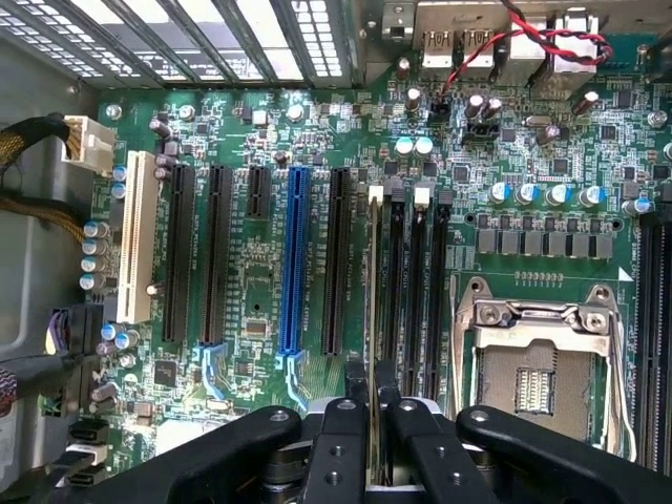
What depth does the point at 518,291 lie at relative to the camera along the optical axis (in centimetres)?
19.4

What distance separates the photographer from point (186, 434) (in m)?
0.21

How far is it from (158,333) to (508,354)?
0.576ft

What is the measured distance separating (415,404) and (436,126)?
0.14 m

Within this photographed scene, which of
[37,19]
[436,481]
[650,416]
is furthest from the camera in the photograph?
[650,416]

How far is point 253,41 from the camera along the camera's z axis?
0.17 meters

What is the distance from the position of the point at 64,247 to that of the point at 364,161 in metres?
0.16

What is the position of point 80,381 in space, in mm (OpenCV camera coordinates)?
(-129, 63, 207)

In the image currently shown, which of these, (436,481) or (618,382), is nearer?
(436,481)

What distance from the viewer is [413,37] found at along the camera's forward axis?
0.19 m

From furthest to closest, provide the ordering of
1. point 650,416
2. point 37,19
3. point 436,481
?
point 650,416
point 37,19
point 436,481

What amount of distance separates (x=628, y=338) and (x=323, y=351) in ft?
0.46

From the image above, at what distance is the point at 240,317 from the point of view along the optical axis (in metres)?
0.21

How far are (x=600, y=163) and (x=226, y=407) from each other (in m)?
0.22

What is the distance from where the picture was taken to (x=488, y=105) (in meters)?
0.19

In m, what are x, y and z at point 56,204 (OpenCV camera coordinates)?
(-0.137, -0.026, 0.201)

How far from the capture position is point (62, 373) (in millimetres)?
165

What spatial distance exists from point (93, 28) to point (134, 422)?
18.7 centimetres

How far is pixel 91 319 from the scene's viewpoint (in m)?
0.21

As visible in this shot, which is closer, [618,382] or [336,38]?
[336,38]

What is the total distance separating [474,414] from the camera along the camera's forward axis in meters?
0.10

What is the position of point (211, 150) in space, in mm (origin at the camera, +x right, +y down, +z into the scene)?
(-65, -55, 215)
